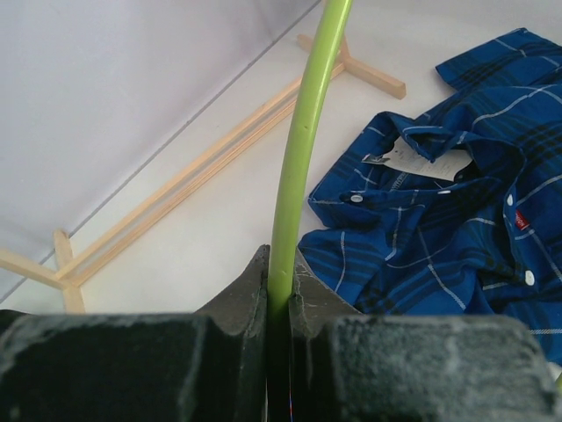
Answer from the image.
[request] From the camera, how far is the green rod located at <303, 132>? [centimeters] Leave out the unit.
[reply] 9.1
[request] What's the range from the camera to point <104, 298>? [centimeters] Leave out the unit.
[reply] 52.9
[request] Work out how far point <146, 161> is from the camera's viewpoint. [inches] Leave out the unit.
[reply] 26.9
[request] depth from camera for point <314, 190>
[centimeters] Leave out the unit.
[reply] 45.3
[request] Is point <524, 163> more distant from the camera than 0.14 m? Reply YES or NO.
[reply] YES.
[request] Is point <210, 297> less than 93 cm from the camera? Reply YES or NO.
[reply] YES.
